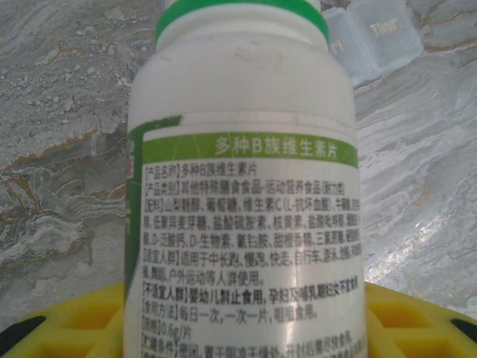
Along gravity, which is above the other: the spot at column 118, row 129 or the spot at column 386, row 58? spot at column 386, row 58
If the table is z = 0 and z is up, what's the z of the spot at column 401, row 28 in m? 0.02
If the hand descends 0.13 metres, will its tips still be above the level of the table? No.
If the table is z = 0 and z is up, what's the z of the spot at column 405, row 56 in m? 0.02
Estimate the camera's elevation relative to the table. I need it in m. 0.16
